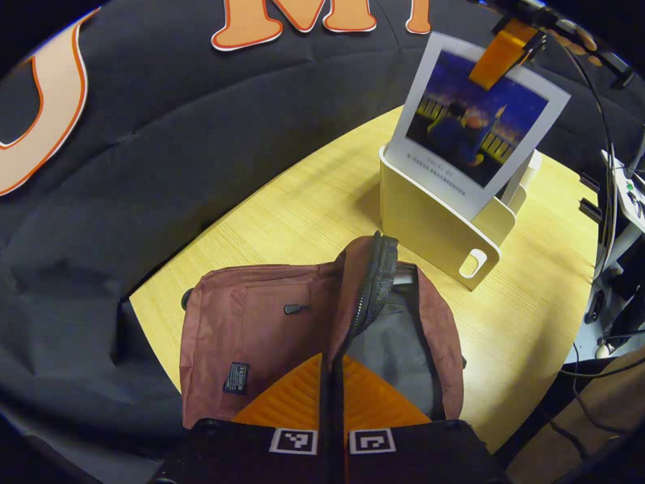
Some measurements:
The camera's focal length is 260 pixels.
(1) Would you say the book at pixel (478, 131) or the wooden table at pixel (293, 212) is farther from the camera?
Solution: wooden table
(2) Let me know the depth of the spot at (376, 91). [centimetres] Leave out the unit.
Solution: 63.1
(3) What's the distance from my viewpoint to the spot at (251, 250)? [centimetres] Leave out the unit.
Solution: 50.9
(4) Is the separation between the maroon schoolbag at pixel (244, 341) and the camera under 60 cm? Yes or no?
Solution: yes
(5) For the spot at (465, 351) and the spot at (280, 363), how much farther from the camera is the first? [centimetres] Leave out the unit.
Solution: 4.7
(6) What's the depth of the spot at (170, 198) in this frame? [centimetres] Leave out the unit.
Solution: 39.8
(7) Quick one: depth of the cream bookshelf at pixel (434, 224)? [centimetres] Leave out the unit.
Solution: 36.3
